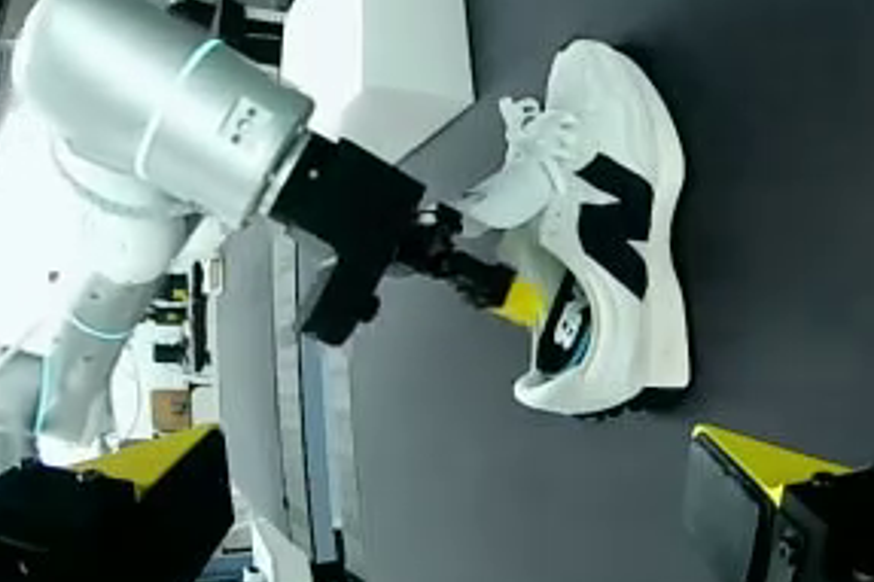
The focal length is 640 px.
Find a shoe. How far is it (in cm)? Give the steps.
Pixel: (586, 187)
Opposite edges: (502, 252), (678, 201)
Span in the image = sqrt((678 - 502)^2 + (252 - 201)^2) = 183 px
Physical span ≈ 13.4 cm
Distance from the camera = focal length * physical span / span in the image = 640 * 13.4 / 183 = 46.9 cm
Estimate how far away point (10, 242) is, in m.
3.916
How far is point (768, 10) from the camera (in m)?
0.387
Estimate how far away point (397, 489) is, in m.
0.867
